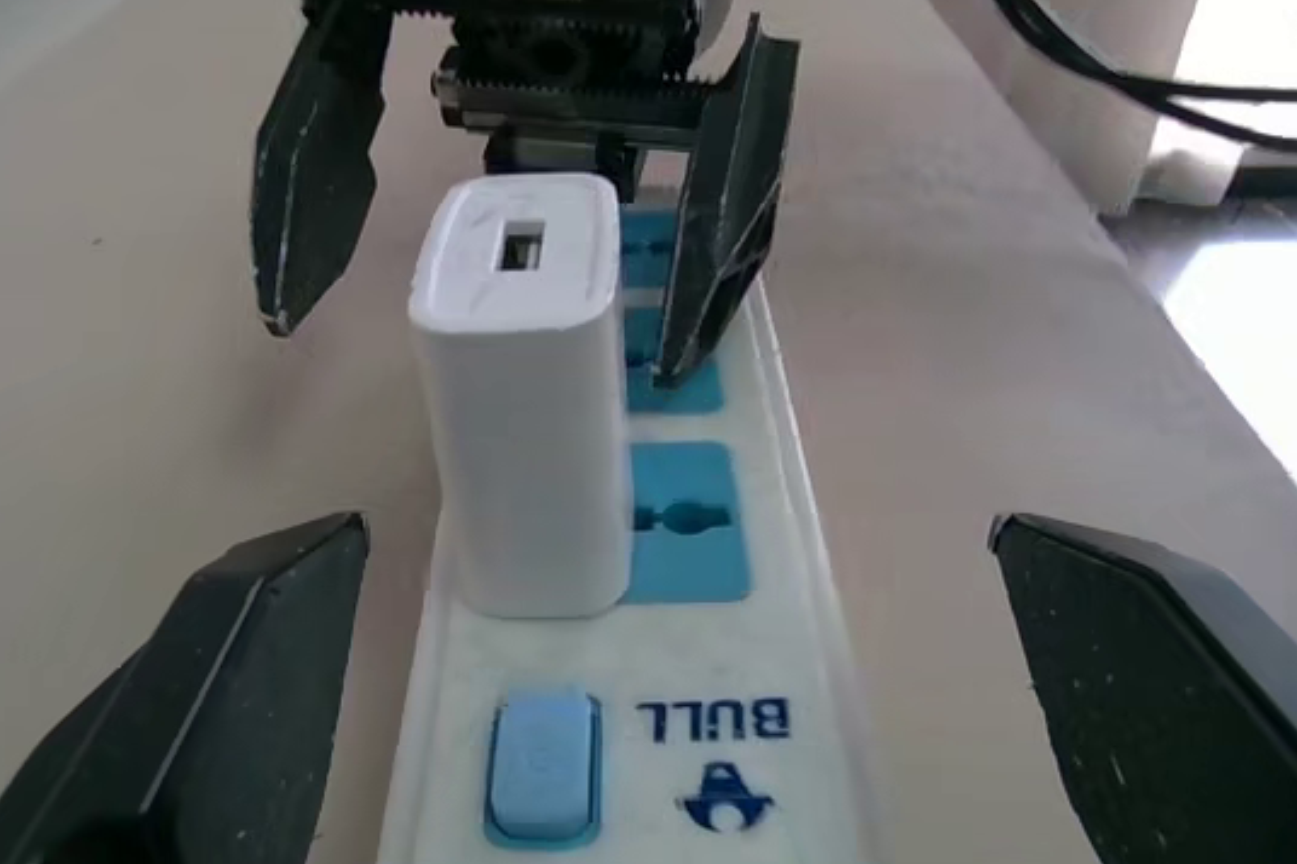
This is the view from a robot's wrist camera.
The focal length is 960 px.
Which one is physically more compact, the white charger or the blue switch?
the blue switch
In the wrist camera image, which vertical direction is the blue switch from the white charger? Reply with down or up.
down
